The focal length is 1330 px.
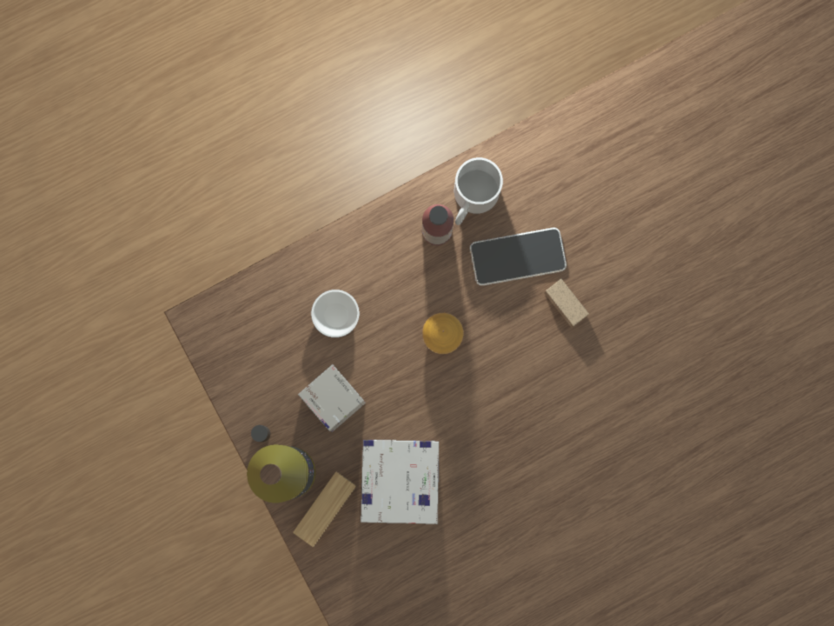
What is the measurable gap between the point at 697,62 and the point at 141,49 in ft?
4.183

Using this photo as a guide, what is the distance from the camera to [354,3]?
2.964m

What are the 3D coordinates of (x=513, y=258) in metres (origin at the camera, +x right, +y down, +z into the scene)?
(0.167, -0.093, 2.284)

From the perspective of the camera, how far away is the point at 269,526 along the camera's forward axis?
283.5 cm

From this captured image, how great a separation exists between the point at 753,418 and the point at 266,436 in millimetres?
826

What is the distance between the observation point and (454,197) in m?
2.304

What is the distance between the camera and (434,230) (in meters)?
2.181

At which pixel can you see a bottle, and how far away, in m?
(281, 473), 1.951 m

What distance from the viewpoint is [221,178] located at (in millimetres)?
2919

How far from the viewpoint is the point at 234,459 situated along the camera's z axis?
2851mm

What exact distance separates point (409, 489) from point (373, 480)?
6.0 cm

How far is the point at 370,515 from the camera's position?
7.099 ft

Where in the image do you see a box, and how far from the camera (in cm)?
(332, 398), 218.1 cm

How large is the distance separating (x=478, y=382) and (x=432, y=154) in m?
0.810

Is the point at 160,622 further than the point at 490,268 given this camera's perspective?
Yes

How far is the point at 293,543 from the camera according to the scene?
2237 millimetres

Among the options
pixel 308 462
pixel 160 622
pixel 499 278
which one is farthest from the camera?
pixel 160 622

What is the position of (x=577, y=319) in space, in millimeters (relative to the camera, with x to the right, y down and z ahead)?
(272, 11, 2252)

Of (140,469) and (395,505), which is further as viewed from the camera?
(140,469)
